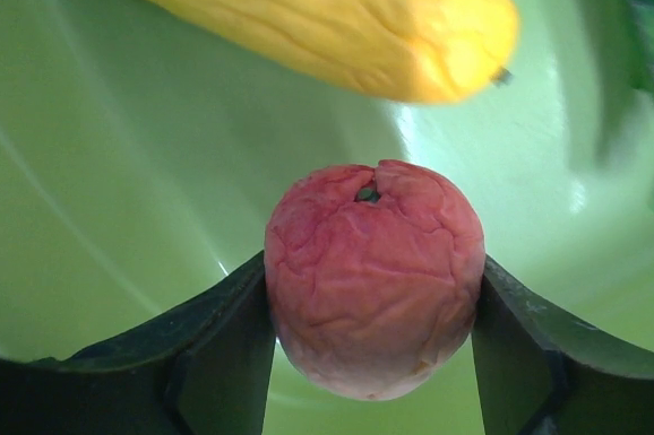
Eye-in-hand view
> Does the peach seen at column 372, row 263 measure less than 3 centimetres from side to side? True or false?
False.
> Does the peach seen at column 372, row 263 or the tray seen at column 69, row 184 sit farther from the camera?
The tray.
